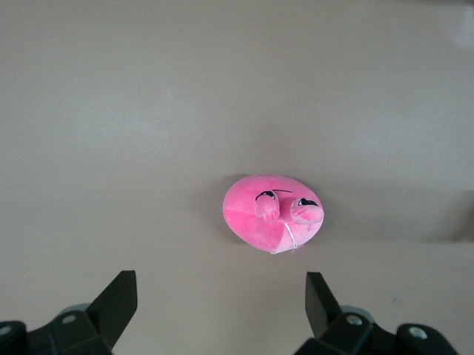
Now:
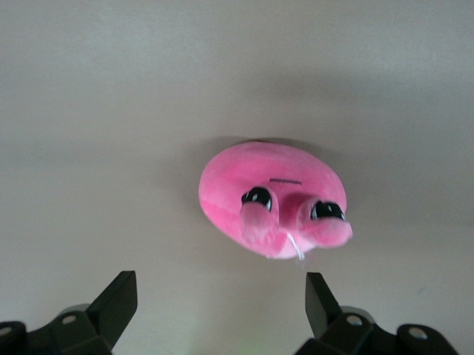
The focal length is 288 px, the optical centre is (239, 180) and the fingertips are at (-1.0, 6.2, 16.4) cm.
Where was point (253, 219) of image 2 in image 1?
[264, 202]
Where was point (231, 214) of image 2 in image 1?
[248, 214]
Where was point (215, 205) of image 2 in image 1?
[236, 211]
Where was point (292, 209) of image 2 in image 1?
[287, 206]
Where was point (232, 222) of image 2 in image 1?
[248, 220]
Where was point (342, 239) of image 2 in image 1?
[318, 216]
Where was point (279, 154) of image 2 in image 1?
[278, 177]
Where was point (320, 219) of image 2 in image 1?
[303, 205]
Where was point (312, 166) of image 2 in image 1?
[299, 185]
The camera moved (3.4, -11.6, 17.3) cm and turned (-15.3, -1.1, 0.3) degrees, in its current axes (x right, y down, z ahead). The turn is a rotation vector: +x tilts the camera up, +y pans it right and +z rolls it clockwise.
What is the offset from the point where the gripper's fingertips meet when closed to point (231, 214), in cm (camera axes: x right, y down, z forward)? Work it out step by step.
Same point in image 1: (248, 214)
Lens distortion: small
Corrected for the turn = (248, 214) rotated by (15.3, 1.1, -0.3) degrees = (254, 137)
Parallax in y = 137 - 214 = -77 px
Pixels from centre = 137 - 180 = -43 px
Depth = (focal length × move down - pixels from centre × move ahead) / parallax = (288 × (-11.6) - (-43) × 17.3) / (-77) = (-3340.8 - (-743.9)) / (-77) = -2596.9 / (-77) = 33.7 cm
Right of the camera = (x - centre x) × depth / focal length = (231 - 239) × 33.7 / 288 = -0.9 cm
Down from the camera = (y - centre y) × depth / focal length = (214 - 180) × 33.7 / 288 = 4.0 cm
Offset = (right, down, depth) - fingertips = (-0.9, 4.0, 33.7) - (-1.0, 6.2, 16.4) = (0.1, -2.2, 17.3) cm
Between the fingers? no
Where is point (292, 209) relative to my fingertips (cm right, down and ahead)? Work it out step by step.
Same point in image 1: (287, 206)
Lens distortion: small
Corrected for the turn = (287, 206) rotated by (15.3, 1.1, -0.3) degrees = (293, 128)
Parallax in y = 128 - 209 = -81 px
Pixels from centre = 128 - 180 = -52 px
Depth = (focal length × move down - pixels from centre × move ahead) / parallax = (288 × (-11.6) - (-52) × 17.3) / (-81) = (-3340.8 - (-899.6)) / (-81) = -2441.2 / (-81) = 30.1 cm
Right of the camera = (x - centre x) × depth / focal length = (292 - 239) × 30.1 / 288 = 5.5 cm
Down from the camera = (y - centre y) × depth / focal length = (209 - 180) × 30.1 / 288 = 3.0 cm
Offset = (right, down, depth) - fingertips = (5.5, 3.0, 30.1) - (-1.0, 6.2, 16.4) = (6.5, -3.2, 13.7) cm
Between the fingers? no
